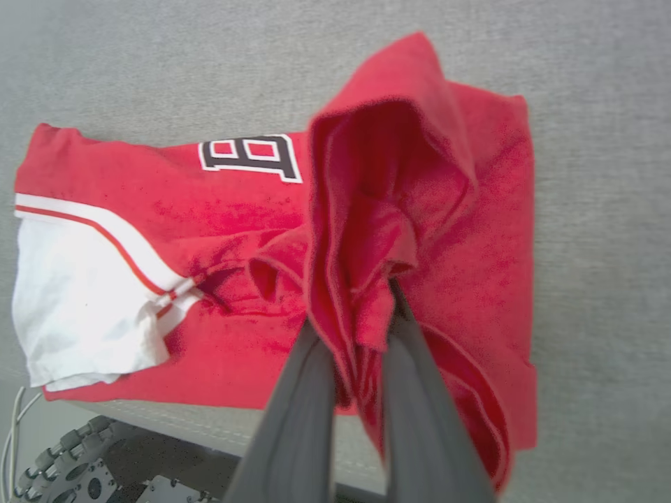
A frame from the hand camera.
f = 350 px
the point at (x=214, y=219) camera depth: 7 inches
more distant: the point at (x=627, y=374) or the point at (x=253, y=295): The point at (x=253, y=295)
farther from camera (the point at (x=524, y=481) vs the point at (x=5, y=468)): The point at (x=5, y=468)
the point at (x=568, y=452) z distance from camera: 5 inches
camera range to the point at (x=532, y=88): 6 inches
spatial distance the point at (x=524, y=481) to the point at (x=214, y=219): 7 inches
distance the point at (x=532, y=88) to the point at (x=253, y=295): 7 inches
